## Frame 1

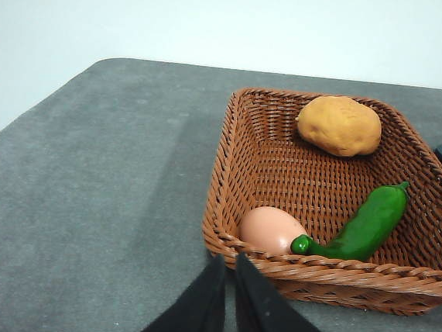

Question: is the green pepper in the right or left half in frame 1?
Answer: Right

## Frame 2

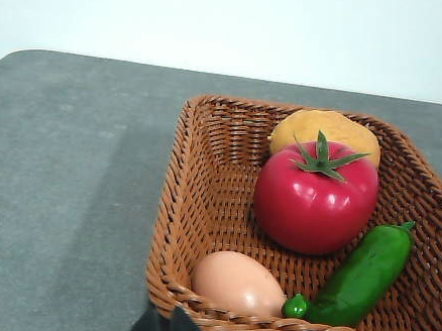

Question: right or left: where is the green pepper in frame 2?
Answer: Right

